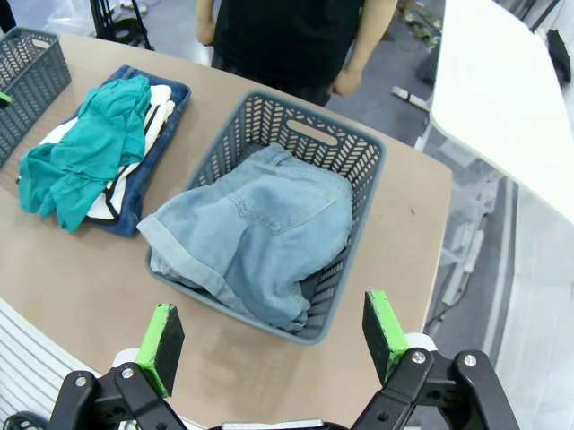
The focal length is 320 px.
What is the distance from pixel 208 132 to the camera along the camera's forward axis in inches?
21.90

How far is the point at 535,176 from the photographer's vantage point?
0.67 m

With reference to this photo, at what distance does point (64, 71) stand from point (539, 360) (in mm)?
1923

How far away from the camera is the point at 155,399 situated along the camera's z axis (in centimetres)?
7.8

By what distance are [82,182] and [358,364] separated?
0.50 metres

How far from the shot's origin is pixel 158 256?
0.34 m

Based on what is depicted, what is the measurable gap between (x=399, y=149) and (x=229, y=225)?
403 millimetres

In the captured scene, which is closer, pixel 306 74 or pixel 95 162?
pixel 95 162

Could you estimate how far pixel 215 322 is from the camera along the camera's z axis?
17.60 inches

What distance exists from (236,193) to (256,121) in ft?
0.62

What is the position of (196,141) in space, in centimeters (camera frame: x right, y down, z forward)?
(-15.9, -14.3, 54.6)

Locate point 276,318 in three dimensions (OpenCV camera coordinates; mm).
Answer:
(-14, 122, 407)

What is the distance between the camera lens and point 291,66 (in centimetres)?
70.5

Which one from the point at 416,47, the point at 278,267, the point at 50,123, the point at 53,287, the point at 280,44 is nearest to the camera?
the point at 278,267

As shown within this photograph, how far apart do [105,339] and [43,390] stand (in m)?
0.16

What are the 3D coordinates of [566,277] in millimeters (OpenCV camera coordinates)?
(1286, 248, 1085)

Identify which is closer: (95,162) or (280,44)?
(95,162)

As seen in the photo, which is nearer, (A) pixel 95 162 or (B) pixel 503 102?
(A) pixel 95 162

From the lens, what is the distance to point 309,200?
1.304 feet

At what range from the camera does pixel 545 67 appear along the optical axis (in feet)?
3.09

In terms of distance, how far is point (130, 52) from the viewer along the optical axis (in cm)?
61.0

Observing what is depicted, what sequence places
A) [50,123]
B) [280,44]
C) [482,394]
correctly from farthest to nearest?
[280,44] → [50,123] → [482,394]

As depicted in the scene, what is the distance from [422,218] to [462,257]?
115.7 centimetres
